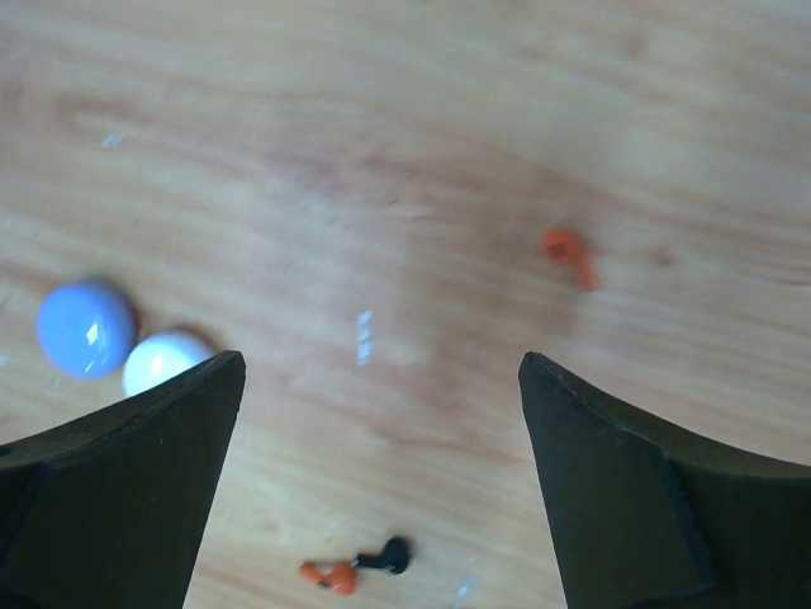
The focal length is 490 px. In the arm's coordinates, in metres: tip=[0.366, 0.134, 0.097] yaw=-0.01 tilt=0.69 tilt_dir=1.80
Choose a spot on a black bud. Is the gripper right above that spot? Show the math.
Black bud: at (387, 556)
Going straight down, the gripper lands at: (420, 309)
Gap right in the image: about -0.015 m
Gap up in the image: about -0.130 m
Image right, in the arm's axes = (cos(yaw), sin(yaw)) = (cos(-0.01), sin(-0.01)) = (1.000, -0.010)
Image up, in the arm's axes = (-sin(yaw), cos(yaw)) = (0.010, 1.000)
Move = gap right * image right + gap up * image up = -0.015 * (1.000, -0.010) + (-0.130) * (0.010, 1.000) = (-0.016, -0.130) m
Target = tip + move = (0.366, 0.134) + (-0.016, -0.130) = (0.350, 0.004) m
Length of the move = sqrt((-0.016)^2 + (-0.130)^2) = 0.131 m
Lined up (within 0.02 m)? 0.131 >= 0.02, so no
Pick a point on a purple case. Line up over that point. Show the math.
Purple case: at (84, 327)
Going straight down, the gripper lands at: (420, 309)
Gap right in the image: about -0.166 m
Gap up in the image: about -0.014 m
Image right, in the arm's axes = (cos(yaw), sin(yaw)) = (cos(-0.01), sin(-0.01)) = (1.000, -0.010)
Image up, in the arm's axes = (-sin(yaw), cos(yaw)) = (0.010, 1.000)
Move = gap right * image right + gap up * image up = -0.166 * (1.000, -0.010) + (-0.014) * (0.010, 1.000) = (-0.166, -0.012) m
Target = tip + move = (0.366, 0.134) + (-0.166, -0.012) = (0.200, 0.122) m
Length of the move = sqrt((-0.166)^2 + (-0.012)^2) = 0.166 m
Lined up before moving (within 0.02 m)? 0.166 >= 0.02, so no
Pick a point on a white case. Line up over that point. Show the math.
White case: at (171, 359)
Going straight down, the gripper lands at: (420, 309)
Gap right in the image: about -0.119 m
Gap up in the image: about -0.027 m
Image right, in the arm's axes = (cos(yaw), sin(yaw)) = (cos(-0.01), sin(-0.01)) = (1.000, -0.010)
Image up, in the arm's axes = (-sin(yaw), cos(yaw)) = (0.010, 1.000)
Move = gap right * image right + gap up * image up = -0.119 * (1.000, -0.010) + (-0.027) * (0.010, 1.000) = (-0.119, -0.026) m
Target = tip + move = (0.366, 0.134) + (-0.119, -0.026) = (0.247, 0.108) m
Length of the move = sqrt((-0.119)^2 + (-0.026)^2) = 0.122 m
Lined up before moving (within 0.02 m)? 0.122 >= 0.02, so no
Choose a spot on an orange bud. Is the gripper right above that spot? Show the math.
Orange bud: at (332, 577)
Going straight down, the gripper lands at: (420, 309)
Gap right in the image: about -0.045 m
Gap up in the image: about -0.150 m
Image right, in the arm's axes = (cos(yaw), sin(yaw)) = (cos(-0.01), sin(-0.01)) = (1.000, -0.010)
Image up, in the arm's axes = (-sin(yaw), cos(yaw)) = (0.010, 1.000)
Move = gap right * image right + gap up * image up = -0.045 * (1.000, -0.010) + (-0.150) * (0.010, 1.000) = (-0.046, -0.150) m
Target = tip + move = (0.366, 0.134) + (-0.046, -0.150) = (0.320, -0.016) m
Length of the move = sqrt((-0.046)^2 + (-0.150)^2) = 0.157 m
Lined up (within 0.02 m)? 0.157 >= 0.02, so no
